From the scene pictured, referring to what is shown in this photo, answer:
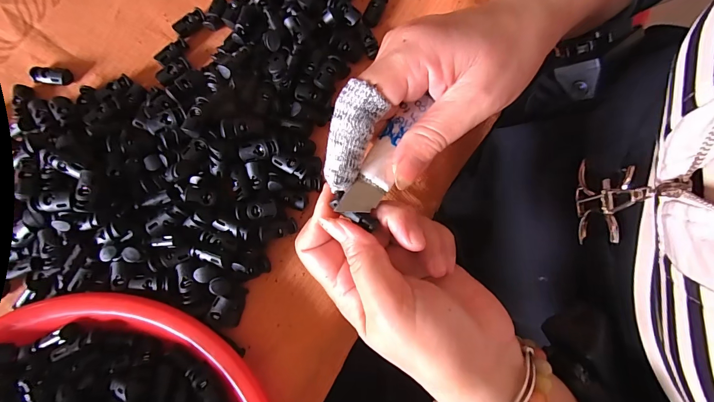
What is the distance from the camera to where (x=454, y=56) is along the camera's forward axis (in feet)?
0.516

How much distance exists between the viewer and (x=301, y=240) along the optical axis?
19.0 cm

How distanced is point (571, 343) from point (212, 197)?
0.801 feet

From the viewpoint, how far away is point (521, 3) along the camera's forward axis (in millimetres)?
166

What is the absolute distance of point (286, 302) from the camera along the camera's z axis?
0.245m

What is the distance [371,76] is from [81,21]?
0.915 feet

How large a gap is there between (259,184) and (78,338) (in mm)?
148

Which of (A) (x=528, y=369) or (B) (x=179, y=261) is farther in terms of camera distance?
(B) (x=179, y=261)

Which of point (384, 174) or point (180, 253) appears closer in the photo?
point (384, 174)

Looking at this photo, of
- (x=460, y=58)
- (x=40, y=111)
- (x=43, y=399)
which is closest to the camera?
(x=460, y=58)

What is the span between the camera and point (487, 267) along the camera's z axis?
33.4cm

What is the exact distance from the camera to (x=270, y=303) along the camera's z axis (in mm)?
245

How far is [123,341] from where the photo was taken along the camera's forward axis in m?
0.228

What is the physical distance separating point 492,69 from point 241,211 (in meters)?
0.175

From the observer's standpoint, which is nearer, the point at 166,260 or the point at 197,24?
the point at 166,260

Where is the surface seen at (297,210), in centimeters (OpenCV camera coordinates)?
(-4.4, 0.7, 25.5)

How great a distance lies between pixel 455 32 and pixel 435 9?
0.504 feet

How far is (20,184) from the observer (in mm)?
227

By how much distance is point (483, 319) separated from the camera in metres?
0.175

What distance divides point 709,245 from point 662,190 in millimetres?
29

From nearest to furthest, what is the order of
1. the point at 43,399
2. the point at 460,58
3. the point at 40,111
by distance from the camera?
1. the point at 460,58
2. the point at 43,399
3. the point at 40,111

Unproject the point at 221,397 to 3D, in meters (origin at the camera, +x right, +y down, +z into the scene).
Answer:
(-0.084, 0.122, 0.213)

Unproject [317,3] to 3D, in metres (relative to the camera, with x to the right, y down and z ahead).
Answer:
(-0.031, -0.154, 0.268)
